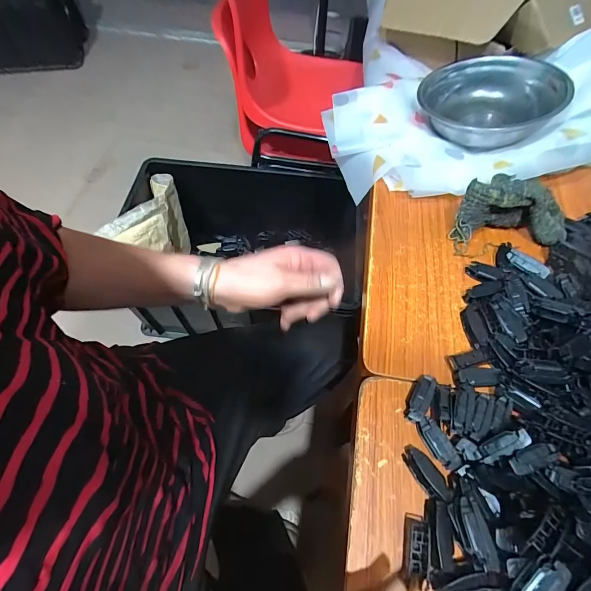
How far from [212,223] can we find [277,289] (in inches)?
27.79

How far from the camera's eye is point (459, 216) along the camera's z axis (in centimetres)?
42.3

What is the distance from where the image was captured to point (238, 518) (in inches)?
27.98

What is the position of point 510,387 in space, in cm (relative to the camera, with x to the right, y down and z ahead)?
(21.6, 9.3, 33.8)

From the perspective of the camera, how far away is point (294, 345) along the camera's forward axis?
1.649 ft

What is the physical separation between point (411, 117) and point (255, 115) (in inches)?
16.45

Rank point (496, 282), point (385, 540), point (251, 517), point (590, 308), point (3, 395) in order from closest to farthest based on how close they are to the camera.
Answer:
point (3, 395) < point (385, 540) < point (590, 308) < point (496, 282) < point (251, 517)

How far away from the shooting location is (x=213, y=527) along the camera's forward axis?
0.69 metres

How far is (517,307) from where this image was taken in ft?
1.23

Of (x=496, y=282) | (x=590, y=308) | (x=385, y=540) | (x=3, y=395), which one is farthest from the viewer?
(x=496, y=282)

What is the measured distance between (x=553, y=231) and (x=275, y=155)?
667 mm

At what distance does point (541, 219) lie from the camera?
41.6cm

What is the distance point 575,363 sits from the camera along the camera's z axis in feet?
1.08

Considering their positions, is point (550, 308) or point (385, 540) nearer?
point (385, 540)

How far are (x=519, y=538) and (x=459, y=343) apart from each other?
0.584 feet

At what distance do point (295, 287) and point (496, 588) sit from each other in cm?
29.0

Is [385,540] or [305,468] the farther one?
[305,468]

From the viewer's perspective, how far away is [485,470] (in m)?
0.30

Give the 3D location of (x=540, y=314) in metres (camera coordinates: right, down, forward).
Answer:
(0.264, 0.020, 0.363)

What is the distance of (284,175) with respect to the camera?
894mm

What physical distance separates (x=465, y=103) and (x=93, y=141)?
5.195 ft

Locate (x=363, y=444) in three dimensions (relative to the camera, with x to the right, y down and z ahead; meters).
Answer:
(0.066, 0.145, 0.327)

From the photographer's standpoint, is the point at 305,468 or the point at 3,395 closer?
the point at 3,395
